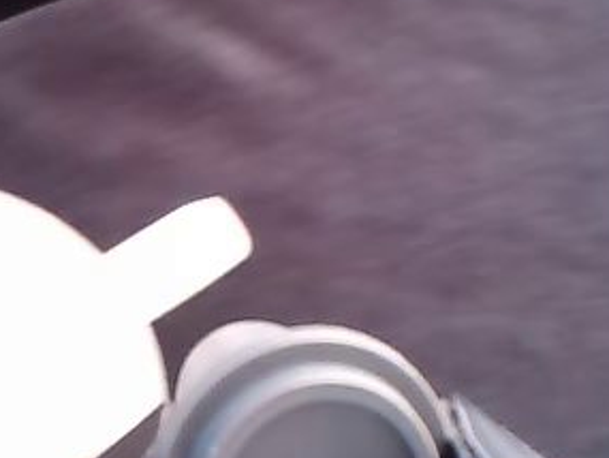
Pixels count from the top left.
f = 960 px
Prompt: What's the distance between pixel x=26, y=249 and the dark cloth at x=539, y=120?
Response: Around 0.138 metres.

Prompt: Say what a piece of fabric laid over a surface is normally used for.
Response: Covering or protecting the surface

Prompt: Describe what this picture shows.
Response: A blurry close-up shows an overexposed white rounded object with a protruding tab at the left and a pale grey circular object at the bottom, against a dark purplish-grey surface that looks like fabric.

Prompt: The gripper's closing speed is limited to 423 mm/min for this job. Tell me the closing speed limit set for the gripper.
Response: The gripper's closing speed limit is 423 mm/min.

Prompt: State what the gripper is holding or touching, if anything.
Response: Can't tell from this view

